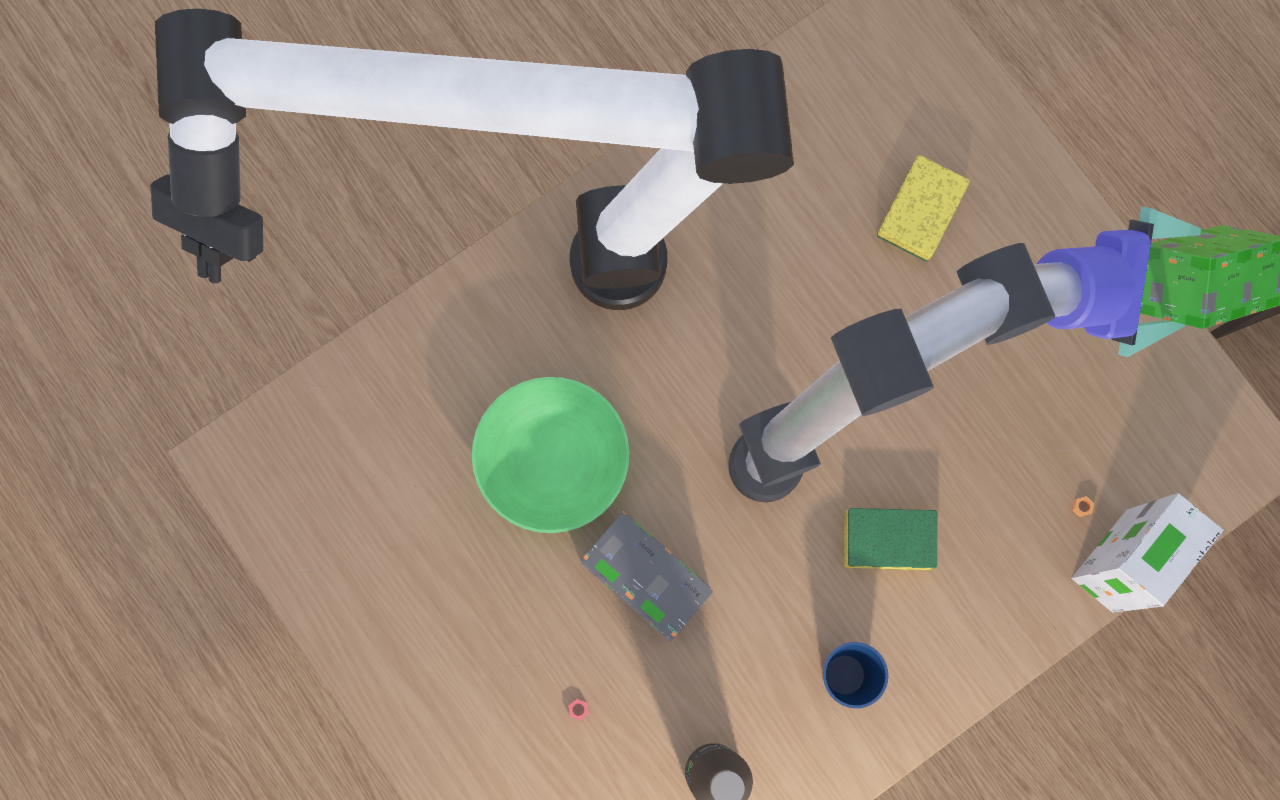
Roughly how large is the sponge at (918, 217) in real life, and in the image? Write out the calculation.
Actual span ≈ 10.3 cm
Opposite edges: (902, 249), (944, 167)
Apparent span = sqrt((944 - 902)^2 + (249 - 167)^2) = 92 px
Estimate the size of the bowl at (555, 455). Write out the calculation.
Actual span ≈ 16.4 cm
Opposite edges: (472, 455), (628, 455)
Apparent span = 628 - 472 = 156 px
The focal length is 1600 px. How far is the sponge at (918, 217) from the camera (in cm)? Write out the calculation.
Depth = focal length * actual span / apparent span = 1600 * 10.3 / 92 = 179.1 cm
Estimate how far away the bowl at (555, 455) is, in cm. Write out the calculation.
Depth = focal length * actual span / apparent span = 1600 * 16.4 / 156 = 168.2 cm
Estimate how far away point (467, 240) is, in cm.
268.3
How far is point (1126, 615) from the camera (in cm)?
259.0
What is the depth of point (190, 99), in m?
1.470
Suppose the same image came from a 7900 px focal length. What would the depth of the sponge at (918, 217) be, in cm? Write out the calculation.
Depth = focal length * actual span / apparent span = 7900 * 10.3 / 92 = 884.5 cm
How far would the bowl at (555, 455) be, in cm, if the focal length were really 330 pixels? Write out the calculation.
Depth = focal length * actual span / apparent span = 330 * 16.4 / 156 = 34.7 cm
